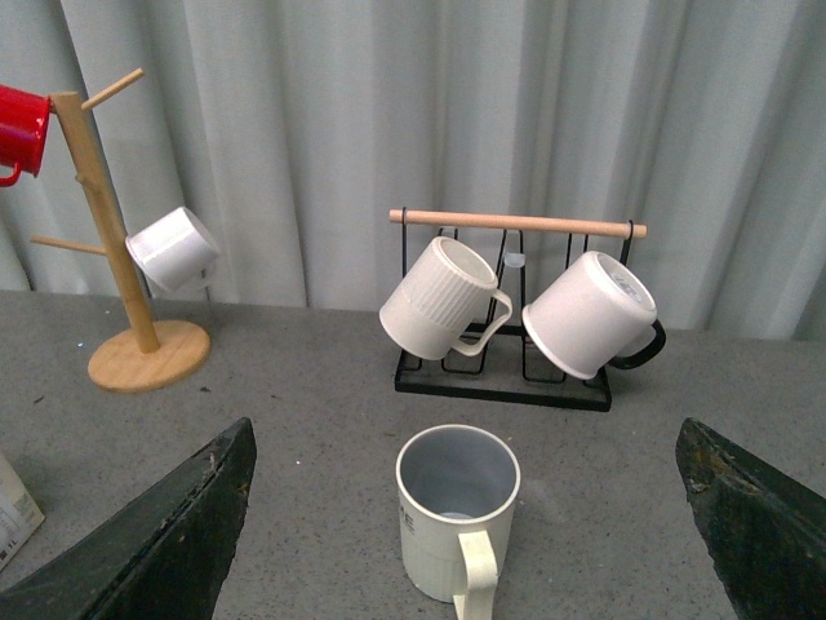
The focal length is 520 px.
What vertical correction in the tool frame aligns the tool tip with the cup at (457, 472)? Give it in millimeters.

It's 229 millimeters down in the gripper's frame.

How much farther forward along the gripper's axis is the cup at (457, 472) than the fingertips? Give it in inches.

Approx. 8 inches.

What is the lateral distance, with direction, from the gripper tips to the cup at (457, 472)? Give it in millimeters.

About 25 millimeters right.

